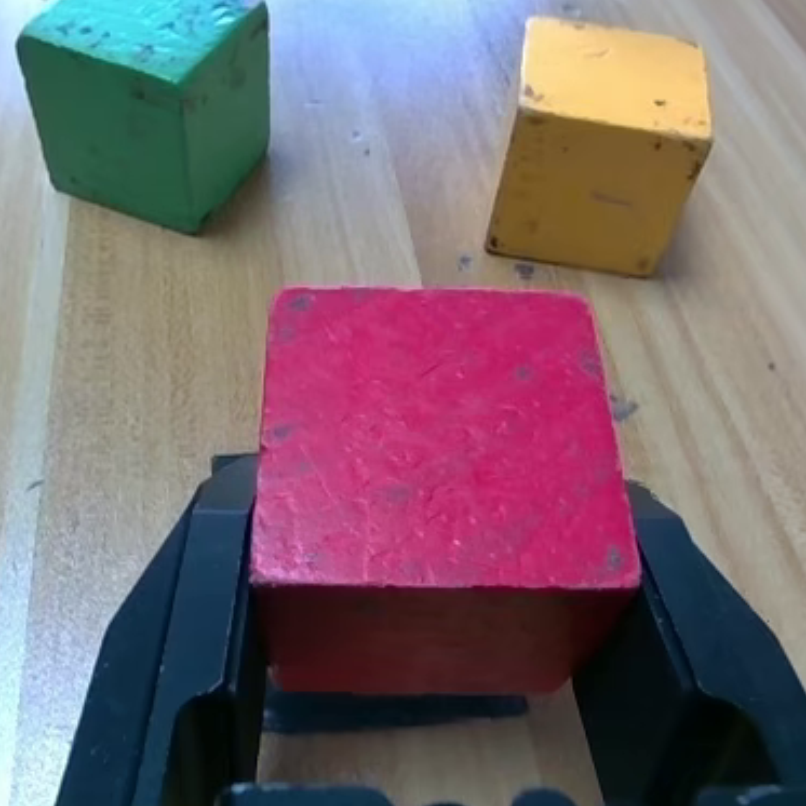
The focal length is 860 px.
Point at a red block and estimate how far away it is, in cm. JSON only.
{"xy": [446, 536], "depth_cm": 9.3}
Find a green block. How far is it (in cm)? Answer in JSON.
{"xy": [148, 61], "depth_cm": 17.3}
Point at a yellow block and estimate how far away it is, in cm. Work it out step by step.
Location: (608, 148)
Edge pixels: (585, 267), (628, 31)
Size in the image = sqrt((628 - 585)**2 + (267 - 31)**2) = 240 px
Real size ~ 5.3 cm
Depth = focal length * real size / size in the image = 860 * 5.3 / 240 = 19.0 cm
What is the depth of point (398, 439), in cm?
9.8
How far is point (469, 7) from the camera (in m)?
0.271
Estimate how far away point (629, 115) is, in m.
0.174
